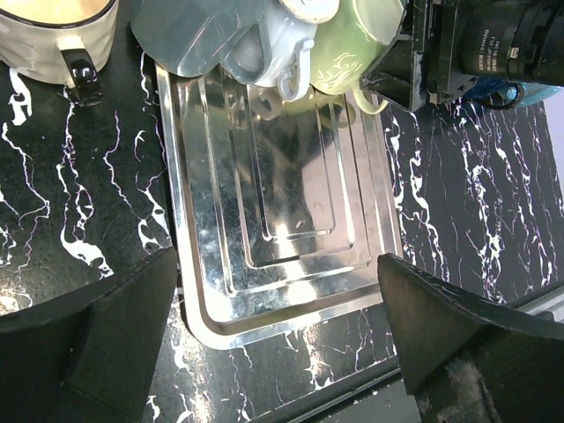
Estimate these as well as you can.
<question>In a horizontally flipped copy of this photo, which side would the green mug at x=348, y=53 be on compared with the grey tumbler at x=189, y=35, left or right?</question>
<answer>left</answer>
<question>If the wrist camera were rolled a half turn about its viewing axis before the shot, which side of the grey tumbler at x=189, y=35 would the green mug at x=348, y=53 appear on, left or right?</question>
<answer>left</answer>
